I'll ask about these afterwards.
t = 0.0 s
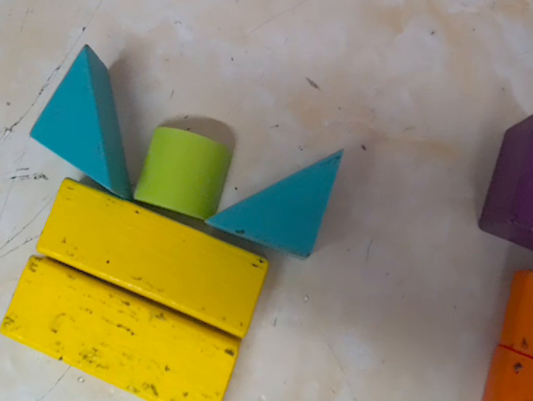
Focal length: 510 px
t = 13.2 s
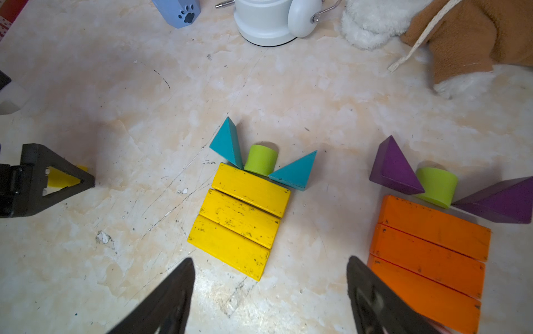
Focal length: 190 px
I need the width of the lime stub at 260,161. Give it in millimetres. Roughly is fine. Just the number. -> 33
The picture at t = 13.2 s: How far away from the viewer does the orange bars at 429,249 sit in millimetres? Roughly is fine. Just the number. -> 175
